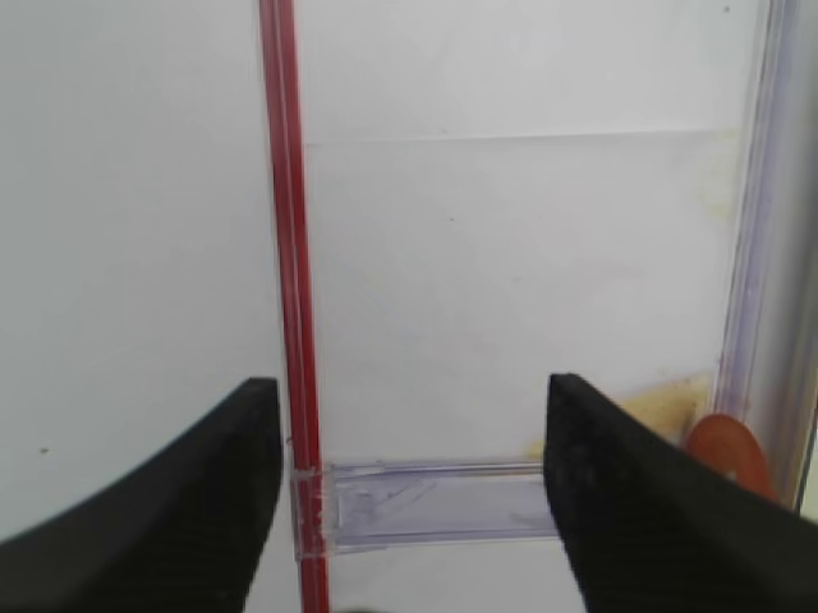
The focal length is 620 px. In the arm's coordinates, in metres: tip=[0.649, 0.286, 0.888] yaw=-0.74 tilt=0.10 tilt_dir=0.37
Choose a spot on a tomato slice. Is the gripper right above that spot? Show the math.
Tomato slice: pixel (722, 443)
Where the gripper would land: (397, 268)
Error right in the picture ≈ 0.115 m
Error up in the picture ≈ -0.060 m
Picture right, in the arm's axes = (cos(yaw), sin(yaw)) = (cos(-0.74), sin(-0.74)) = (0.738, -0.674)
Picture up, in the arm's axes = (-sin(yaw), cos(yaw)) = (0.674, 0.738)
Move = error right * picture right + error up * picture up = 0.115 * (0.738, -0.674) + (-0.060) * (0.674, 0.738) = (0.044, -0.122) m
Target = tip + move = (0.649, 0.286) + (0.044, -0.122) = (0.693, 0.164) m
Length of the move = sqrt(0.044^2 + (-0.122)^2) = 0.130 m
Lined up (within 0.02 m)? 0.130 >= 0.02, so no
